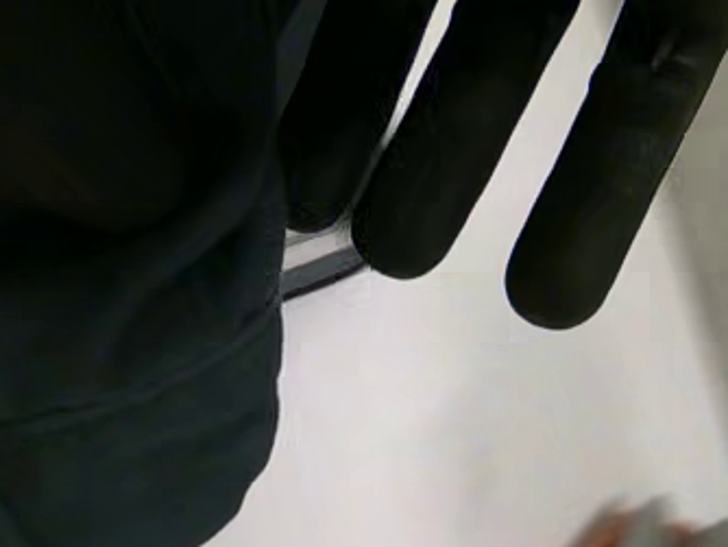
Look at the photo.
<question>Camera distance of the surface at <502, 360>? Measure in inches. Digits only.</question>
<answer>16.3</answer>
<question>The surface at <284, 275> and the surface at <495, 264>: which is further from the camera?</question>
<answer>surface at <495, 264></answer>
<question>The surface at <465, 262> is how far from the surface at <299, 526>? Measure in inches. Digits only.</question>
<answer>6.5</answer>
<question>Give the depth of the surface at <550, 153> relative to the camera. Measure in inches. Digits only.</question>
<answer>20.1</answer>
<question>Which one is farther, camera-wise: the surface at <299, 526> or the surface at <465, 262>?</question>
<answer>surface at <465, 262></answer>
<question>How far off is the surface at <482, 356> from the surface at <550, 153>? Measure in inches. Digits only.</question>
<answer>6.4</answer>
